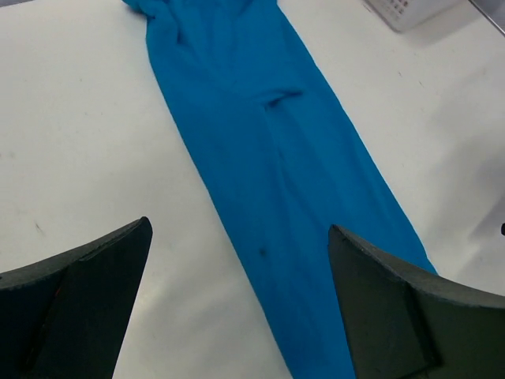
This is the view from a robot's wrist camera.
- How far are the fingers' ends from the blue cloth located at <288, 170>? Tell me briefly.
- The fingertips are 0.215 m from the blue cloth located at <288, 170>.
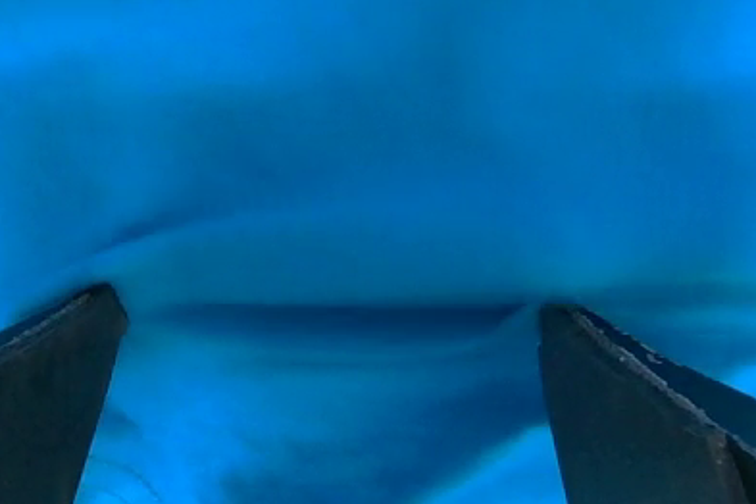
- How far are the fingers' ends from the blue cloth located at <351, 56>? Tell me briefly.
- The fingertips are 0.052 m from the blue cloth located at <351, 56>.
